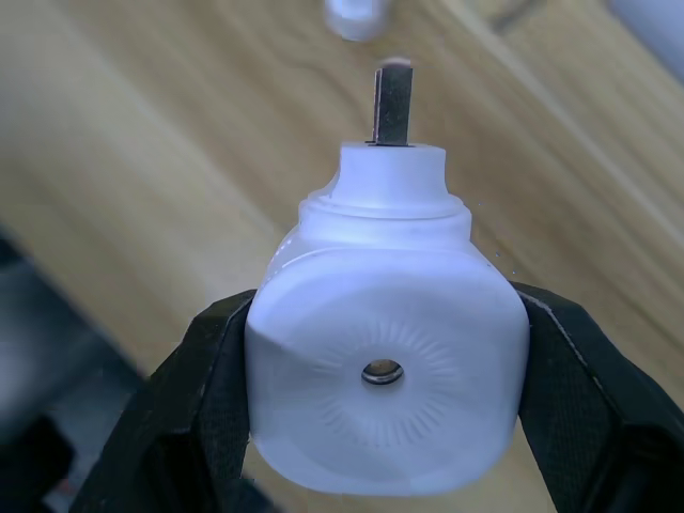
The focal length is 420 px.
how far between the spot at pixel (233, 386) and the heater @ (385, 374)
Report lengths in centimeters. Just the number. 2.9
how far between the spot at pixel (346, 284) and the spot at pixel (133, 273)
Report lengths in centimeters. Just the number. 15.7
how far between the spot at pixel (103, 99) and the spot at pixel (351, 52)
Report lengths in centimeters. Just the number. 11.8
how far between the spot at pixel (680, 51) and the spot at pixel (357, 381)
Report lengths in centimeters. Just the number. 23.2
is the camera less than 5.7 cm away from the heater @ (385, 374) No.
